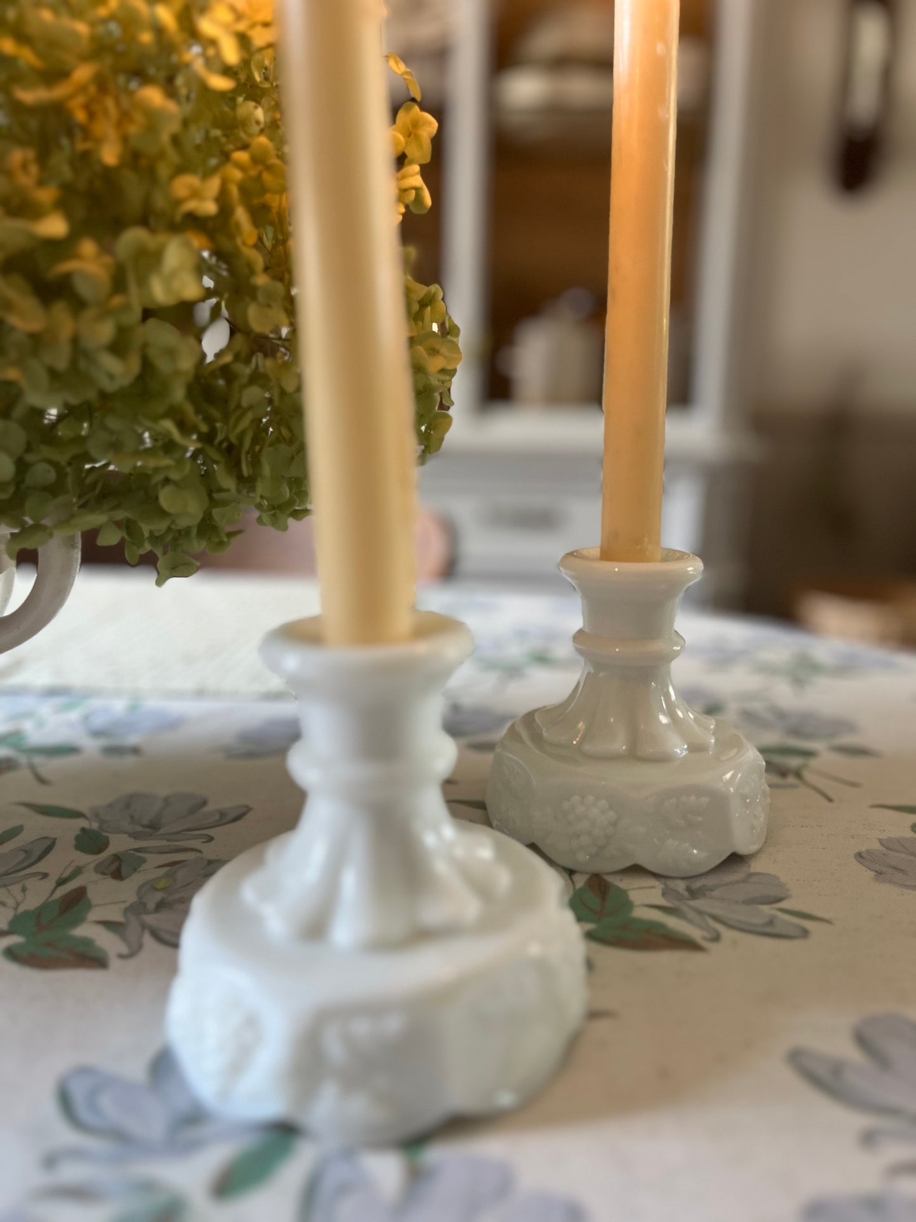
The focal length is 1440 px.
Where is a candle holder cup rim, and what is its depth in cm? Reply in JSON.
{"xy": [358, 657], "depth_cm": 29.4}
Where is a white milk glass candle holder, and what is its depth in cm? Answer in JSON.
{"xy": [376, 921], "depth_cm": 29.8}
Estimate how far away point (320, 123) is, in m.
0.28
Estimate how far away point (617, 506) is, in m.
0.41
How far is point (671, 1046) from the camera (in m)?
0.31
